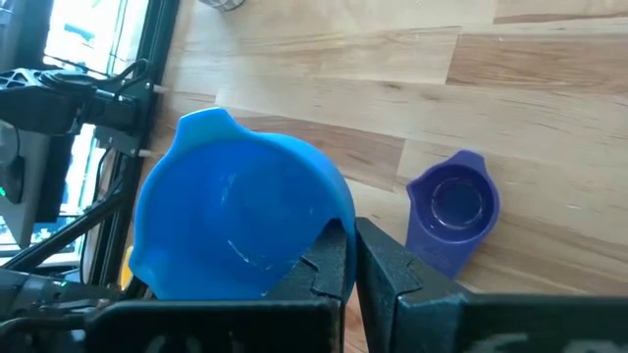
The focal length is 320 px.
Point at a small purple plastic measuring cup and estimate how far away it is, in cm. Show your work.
Position in the image: (454, 196)
Endpoints: (415, 180), (487, 234)
Span in the image = sqrt((487 - 415)^2 + (234 - 180)^2) = 90 px
True span ≈ 5.6 cm
Depth = focal length * true span / span in the image = 320 * 5.6 / 90 = 19.9 cm
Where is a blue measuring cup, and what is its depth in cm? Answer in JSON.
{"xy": [245, 192], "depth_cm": 13.2}
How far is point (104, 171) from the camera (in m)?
0.64
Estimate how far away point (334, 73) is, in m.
0.30
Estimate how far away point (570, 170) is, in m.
0.18
